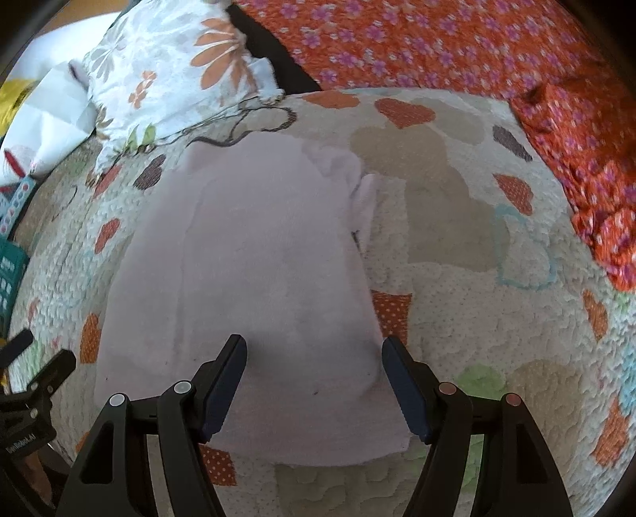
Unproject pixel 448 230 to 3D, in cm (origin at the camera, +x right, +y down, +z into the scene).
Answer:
(11.7, -3.7, 18.8)

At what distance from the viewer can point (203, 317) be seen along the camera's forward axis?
13.0 centimetres

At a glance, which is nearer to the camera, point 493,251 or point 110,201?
point 493,251

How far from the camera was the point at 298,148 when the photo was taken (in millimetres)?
200

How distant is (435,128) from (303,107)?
0.190 metres

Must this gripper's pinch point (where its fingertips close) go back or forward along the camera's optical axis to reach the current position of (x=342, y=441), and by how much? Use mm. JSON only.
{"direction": "back", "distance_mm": 32}

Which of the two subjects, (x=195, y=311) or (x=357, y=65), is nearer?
(x=195, y=311)

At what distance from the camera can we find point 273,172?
0.180 m

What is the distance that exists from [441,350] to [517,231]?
0.501 feet

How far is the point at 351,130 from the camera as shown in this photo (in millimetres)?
256

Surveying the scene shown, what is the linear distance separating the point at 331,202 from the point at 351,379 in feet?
0.365

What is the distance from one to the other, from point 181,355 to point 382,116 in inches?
13.32

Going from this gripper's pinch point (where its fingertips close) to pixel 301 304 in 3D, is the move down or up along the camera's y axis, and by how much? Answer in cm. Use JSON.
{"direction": "up", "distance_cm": 2.0}

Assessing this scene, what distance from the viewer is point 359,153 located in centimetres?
23.7

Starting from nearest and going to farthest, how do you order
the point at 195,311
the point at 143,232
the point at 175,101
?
the point at 195,311 → the point at 143,232 → the point at 175,101

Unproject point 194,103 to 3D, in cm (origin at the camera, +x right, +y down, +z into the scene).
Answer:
(-19.8, -28.3, 29.6)

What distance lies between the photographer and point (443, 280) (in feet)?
0.556

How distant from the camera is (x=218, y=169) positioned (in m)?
0.201

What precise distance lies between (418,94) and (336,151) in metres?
0.264

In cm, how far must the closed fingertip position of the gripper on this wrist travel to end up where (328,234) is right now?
6.3

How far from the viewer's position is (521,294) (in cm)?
15.2

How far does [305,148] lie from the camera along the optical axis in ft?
0.652

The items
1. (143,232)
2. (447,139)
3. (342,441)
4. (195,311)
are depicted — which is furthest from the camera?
(447,139)

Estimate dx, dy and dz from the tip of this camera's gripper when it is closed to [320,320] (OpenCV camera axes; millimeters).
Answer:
(2, -12, -5)

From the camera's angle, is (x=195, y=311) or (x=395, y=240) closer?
(x=195, y=311)

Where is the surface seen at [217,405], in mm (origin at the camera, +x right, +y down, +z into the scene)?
(-34, 46, 71)

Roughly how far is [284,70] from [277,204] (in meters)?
0.365
